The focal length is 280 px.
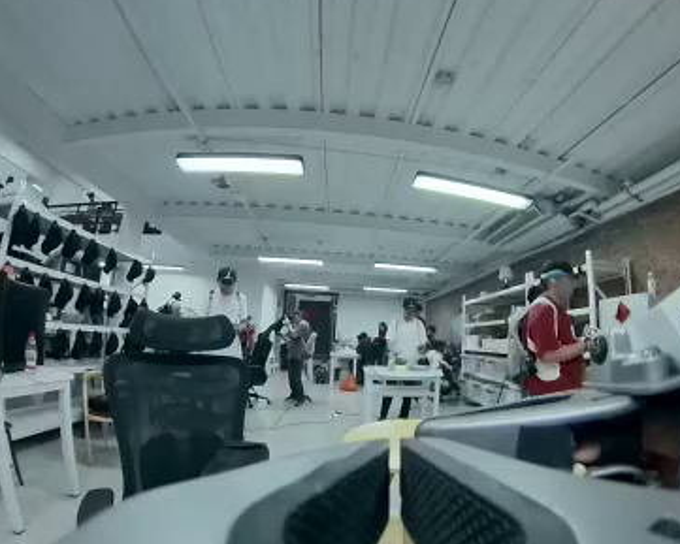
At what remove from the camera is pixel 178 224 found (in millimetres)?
4519

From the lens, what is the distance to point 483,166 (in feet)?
8.354

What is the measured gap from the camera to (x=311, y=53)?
66.13 inches

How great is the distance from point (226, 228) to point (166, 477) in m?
4.340

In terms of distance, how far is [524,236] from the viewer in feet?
11.355

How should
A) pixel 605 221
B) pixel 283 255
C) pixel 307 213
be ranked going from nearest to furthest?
pixel 605 221 < pixel 307 213 < pixel 283 255

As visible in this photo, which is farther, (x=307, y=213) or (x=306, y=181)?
(x=307, y=213)

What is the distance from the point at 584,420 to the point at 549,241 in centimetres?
435.3

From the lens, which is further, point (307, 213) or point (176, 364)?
point (307, 213)

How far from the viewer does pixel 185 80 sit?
74.95 inches

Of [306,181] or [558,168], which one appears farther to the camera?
[306,181]

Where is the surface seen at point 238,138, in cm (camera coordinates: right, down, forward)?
(-97.3, -125.5, 257.1)

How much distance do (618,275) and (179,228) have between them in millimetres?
6133

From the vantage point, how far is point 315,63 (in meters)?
1.752

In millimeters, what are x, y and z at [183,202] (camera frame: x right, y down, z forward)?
(-2318, -1047, 4047)

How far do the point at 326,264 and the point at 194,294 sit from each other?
2.813 metres

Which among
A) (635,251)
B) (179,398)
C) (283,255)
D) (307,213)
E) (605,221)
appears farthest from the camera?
(283,255)

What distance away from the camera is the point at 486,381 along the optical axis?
3.651 meters

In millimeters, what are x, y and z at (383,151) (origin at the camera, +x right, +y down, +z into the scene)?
(386, -1160, 2610)

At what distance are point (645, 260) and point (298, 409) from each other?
4616 millimetres

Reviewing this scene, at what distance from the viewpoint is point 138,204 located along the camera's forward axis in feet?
12.003

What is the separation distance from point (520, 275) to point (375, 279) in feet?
8.114

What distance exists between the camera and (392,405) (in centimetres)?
367.5
